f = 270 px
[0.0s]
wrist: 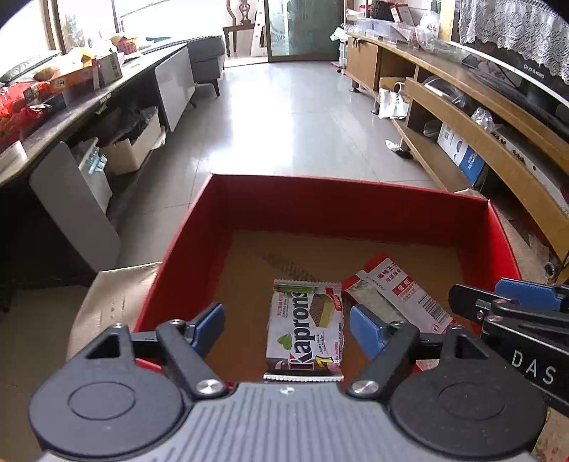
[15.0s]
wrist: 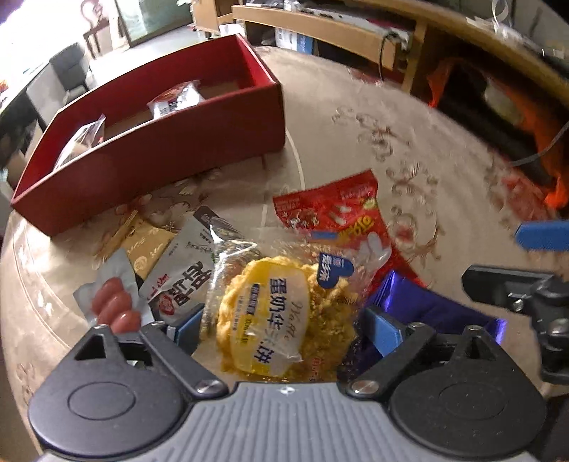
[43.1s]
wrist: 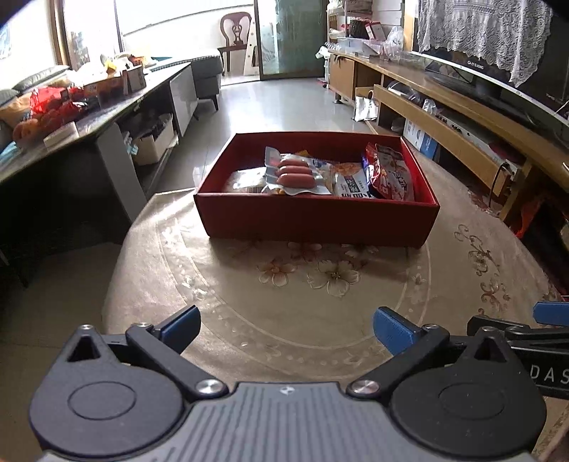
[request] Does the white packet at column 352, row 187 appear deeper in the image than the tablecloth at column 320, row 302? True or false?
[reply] True.
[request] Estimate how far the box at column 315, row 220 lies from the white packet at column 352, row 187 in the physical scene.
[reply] 9 cm.
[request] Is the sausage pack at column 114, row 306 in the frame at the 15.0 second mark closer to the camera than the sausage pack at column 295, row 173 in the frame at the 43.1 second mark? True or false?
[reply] True.
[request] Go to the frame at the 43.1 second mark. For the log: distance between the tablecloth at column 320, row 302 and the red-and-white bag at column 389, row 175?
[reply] 17 cm.
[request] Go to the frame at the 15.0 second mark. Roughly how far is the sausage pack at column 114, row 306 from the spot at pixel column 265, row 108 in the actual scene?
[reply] 18 cm.
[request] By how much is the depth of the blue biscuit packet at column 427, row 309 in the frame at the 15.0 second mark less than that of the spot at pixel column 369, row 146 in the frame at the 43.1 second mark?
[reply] 19 cm.
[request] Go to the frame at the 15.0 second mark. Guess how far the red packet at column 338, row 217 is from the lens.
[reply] 16 cm.
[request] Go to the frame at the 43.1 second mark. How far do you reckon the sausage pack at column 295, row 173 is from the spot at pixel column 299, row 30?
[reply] 260 cm.
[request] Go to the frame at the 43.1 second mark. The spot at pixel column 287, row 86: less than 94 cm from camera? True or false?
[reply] False.
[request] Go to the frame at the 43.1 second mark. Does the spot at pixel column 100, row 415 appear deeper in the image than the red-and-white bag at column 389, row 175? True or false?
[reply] False.
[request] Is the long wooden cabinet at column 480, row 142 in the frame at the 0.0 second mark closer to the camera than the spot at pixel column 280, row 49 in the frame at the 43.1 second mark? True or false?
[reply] True.
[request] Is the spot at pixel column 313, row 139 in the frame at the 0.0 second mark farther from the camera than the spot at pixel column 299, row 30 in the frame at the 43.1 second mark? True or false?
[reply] False.
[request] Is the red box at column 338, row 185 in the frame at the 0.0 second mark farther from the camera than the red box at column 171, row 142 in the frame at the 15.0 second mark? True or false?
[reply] True.
